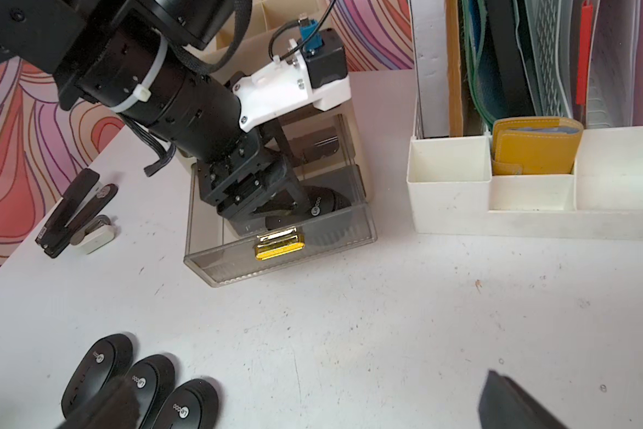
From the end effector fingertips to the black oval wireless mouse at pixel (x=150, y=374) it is 42 centimetres.
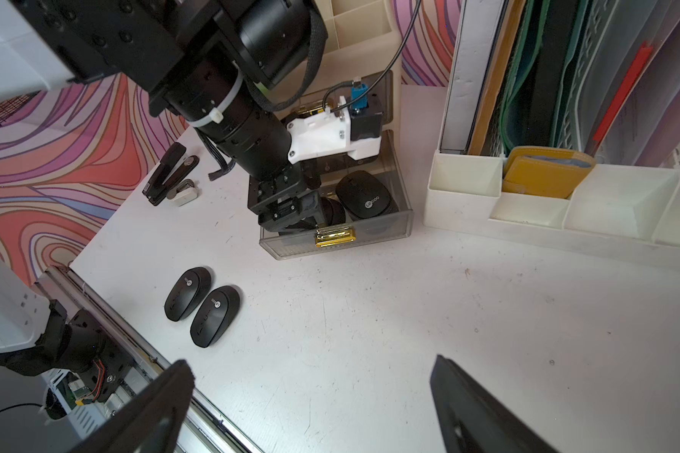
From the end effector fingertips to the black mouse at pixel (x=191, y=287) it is 43 centimetres.
